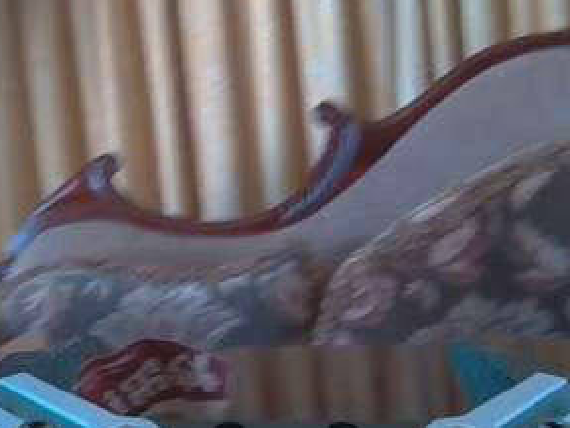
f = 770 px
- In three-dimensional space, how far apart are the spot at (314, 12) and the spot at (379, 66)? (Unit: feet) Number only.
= 0.8
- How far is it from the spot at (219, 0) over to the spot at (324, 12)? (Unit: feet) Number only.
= 1.0
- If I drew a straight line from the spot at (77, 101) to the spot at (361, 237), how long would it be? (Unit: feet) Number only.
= 3.8
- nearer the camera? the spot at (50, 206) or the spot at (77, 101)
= spot at (50, 206)
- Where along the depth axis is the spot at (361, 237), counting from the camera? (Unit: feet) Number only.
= 5.7
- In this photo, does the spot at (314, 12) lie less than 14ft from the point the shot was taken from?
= yes
